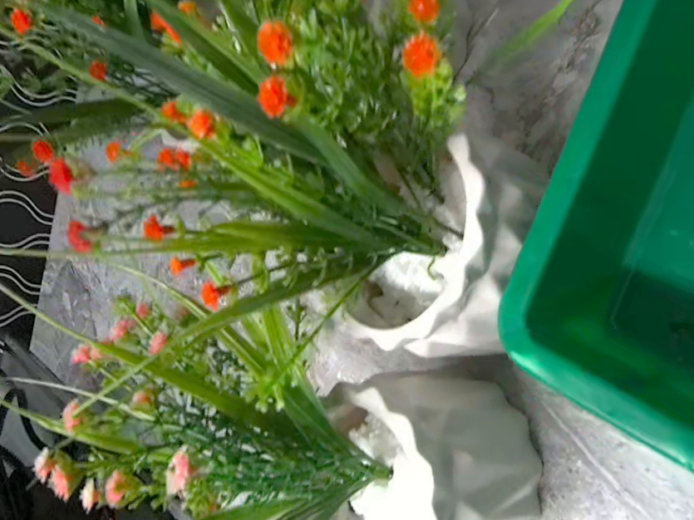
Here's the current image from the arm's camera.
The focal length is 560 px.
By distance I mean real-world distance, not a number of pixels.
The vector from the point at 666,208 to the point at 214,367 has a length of 18.3 cm.
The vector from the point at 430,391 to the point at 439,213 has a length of 6.7 cm.
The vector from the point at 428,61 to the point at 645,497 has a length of 18.2 cm.
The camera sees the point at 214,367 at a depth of 19.6 cm.
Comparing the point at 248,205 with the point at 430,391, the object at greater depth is the point at 430,391.
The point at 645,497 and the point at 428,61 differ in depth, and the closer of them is the point at 428,61.
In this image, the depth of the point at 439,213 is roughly 20.9 cm.
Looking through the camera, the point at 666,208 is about 21.2 cm away.
